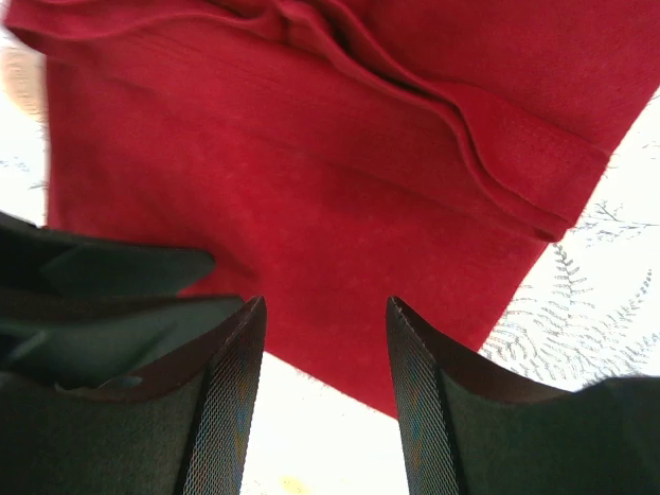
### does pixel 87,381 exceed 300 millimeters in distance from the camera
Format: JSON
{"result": false}

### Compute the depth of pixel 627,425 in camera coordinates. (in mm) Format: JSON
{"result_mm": 33}

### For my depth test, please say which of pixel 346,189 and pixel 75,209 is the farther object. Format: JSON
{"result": "pixel 75,209"}

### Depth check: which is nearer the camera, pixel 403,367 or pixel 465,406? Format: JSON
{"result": "pixel 465,406"}

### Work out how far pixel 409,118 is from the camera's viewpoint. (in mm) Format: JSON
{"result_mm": 155}

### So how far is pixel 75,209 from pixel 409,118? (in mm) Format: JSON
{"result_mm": 188}

